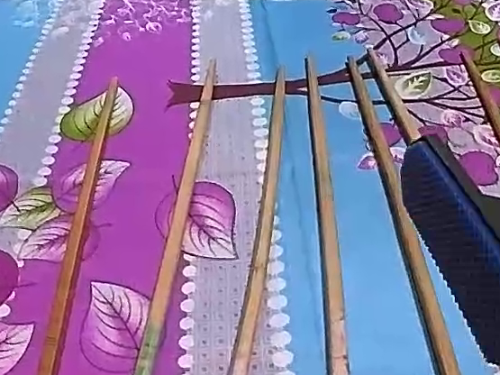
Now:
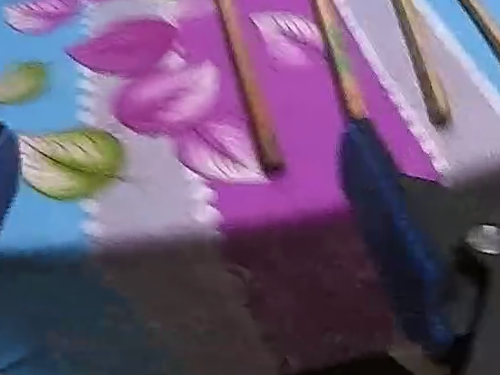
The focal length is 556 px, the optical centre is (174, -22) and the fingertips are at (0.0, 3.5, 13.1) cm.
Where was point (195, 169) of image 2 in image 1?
out of view
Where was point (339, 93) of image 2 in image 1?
out of view
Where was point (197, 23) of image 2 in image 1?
[40, 271]
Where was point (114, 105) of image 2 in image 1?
out of view
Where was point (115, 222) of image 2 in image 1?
out of view
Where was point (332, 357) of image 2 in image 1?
out of view
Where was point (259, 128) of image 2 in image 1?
out of view
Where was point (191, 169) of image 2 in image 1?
out of view
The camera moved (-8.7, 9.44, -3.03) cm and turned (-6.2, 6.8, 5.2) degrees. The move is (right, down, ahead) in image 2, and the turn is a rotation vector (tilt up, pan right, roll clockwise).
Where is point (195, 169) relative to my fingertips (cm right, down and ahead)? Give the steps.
Match in image 1: out of view, so can't triangulate
Depth ≈ 18.6 cm
Right of the camera ≈ 0.7 cm
Down from the camera ≈ 6.7 cm
Offset = (right, down, depth) - fingertips = (0.7, 6.7, 18.6) - (0.0, 3.5, 13.1) = (0.7, 3.2, 5.5) cm
If I closed now, would that point be between the fingertips? no
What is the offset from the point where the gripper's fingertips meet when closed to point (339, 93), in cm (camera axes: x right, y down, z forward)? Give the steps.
Match in image 1: out of view, so can't triangulate
Depth ≈ 20.5 cm
Right of the camera ≈ 6.4 cm
Down from the camera ≈ 4.4 cm
Offset = (right, down, depth) - fingertips = (6.4, 4.4, 20.5) - (0.0, 3.5, 13.1) = (6.4, 0.9, 7.4) cm
If I closed now, would that point be between the fingertips? no
